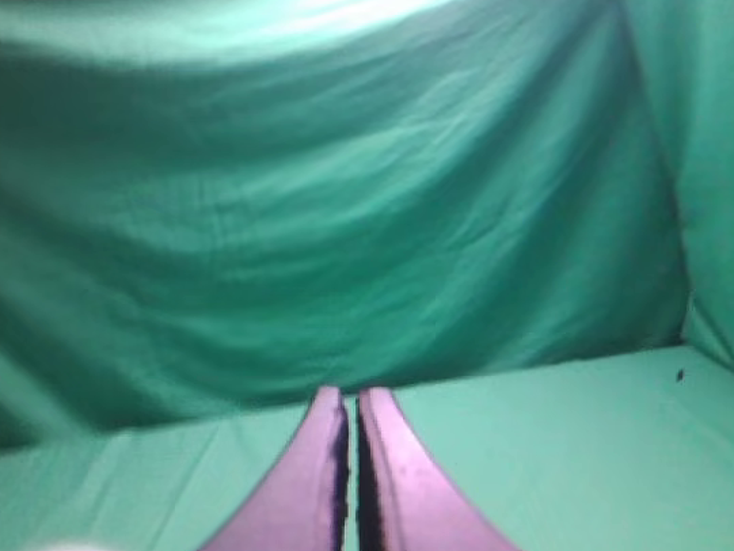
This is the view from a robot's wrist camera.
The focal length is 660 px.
Could you estimate how far the spot at pixel 597,437 is from the camera? Measure in cm. Use a full sentence. -> Judging by eye, the spot at pixel 597,437 is 56.3 centimetres from the camera.
What depth would a depth sensor at the camera report for the spot at pixel 719,163? Measure in cm. Use a full sentence. -> In camera coordinates, the spot at pixel 719,163 has a depth of 55.3 centimetres.
I want to know how far the spot at pixel 53,501 is from the camera. Measure in cm. Use a full sentence. -> Looking through the camera, the spot at pixel 53,501 is about 68.7 centimetres away.
how far behind the spot at pixel 710,95, depth-wise, is the spot at pixel 261,361? Measure in cm. Use a full sentence. -> The depth gap between the spot at pixel 710,95 and the farther spot at pixel 261,361 is 18.0 centimetres.
distance from the spot at pixel 710,95 to the spot at pixel 261,361? Measure in cm. Use a full sentence. -> Going straight from the spot at pixel 710,95 to the spot at pixel 261,361 covers 48.6 centimetres.
What distance separates the spot at pixel 501,187 from the camera? Measure in cm. Use a full sentence. -> The camera sees the spot at pixel 501,187 at a depth of 64.4 centimetres.
Give the depth of the spot at pixel 3,440 relative to the camera. Measure in cm. Use a full sentence. -> Seen from the camera, the spot at pixel 3,440 lies at a depth of 76.5 centimetres.
